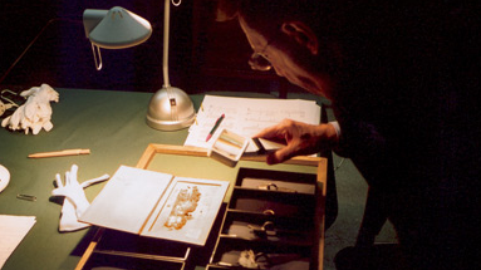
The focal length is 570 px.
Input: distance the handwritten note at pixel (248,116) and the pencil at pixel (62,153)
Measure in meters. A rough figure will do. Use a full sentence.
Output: As the crow flies, the handwritten note at pixel (248,116) to the pencil at pixel (62,153) is 0.55 m.
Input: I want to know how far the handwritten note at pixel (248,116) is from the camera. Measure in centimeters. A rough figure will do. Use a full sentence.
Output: Seen from the camera, the handwritten note at pixel (248,116) lies at a depth of 171 cm.
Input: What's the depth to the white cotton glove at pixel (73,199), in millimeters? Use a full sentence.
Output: Along the camera's viewing axis, the white cotton glove at pixel (73,199) is 1362 mm out.
